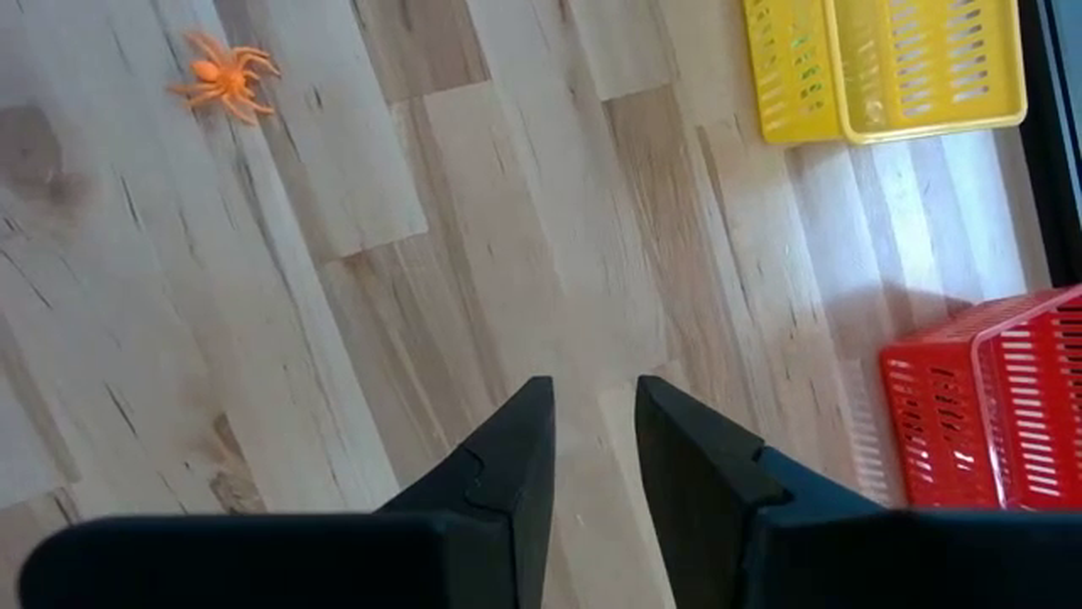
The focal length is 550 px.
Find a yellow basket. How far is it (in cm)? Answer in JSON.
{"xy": [881, 70], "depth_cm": 28.9}
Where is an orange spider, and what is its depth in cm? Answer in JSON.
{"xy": [224, 73], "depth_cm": 18.5}
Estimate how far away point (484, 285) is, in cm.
22.0
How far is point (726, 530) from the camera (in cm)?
6.6
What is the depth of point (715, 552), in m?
0.069
